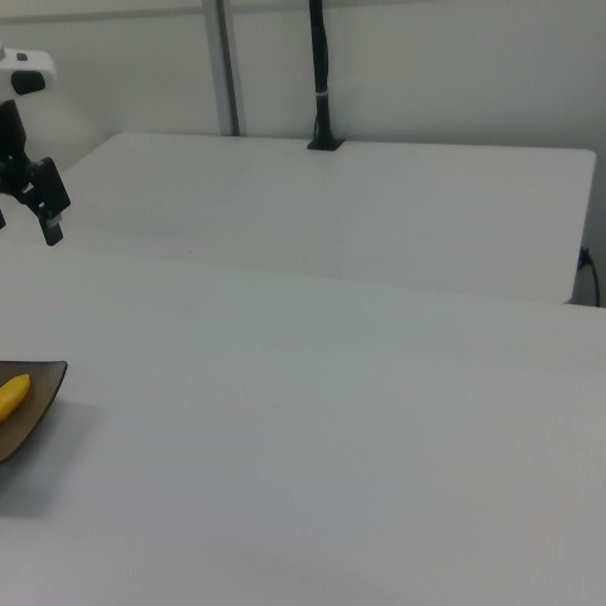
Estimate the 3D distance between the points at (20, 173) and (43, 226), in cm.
6.6
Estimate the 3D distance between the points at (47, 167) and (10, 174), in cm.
4.5
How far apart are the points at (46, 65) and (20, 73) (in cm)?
2.8
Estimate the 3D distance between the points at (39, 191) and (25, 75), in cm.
12.1
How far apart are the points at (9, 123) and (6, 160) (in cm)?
4.2
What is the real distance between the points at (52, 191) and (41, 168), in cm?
2.8
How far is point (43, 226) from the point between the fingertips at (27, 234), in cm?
5.5
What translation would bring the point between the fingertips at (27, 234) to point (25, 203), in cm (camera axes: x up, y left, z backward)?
2.8, -1.5, 6.3
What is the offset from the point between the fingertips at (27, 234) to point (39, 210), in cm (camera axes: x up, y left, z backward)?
2.1, -3.0, 6.3
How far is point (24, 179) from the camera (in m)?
0.844
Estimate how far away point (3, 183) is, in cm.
83.4
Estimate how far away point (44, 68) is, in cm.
77.3
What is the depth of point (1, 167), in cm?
83.1
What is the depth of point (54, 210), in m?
0.831
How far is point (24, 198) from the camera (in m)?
0.836
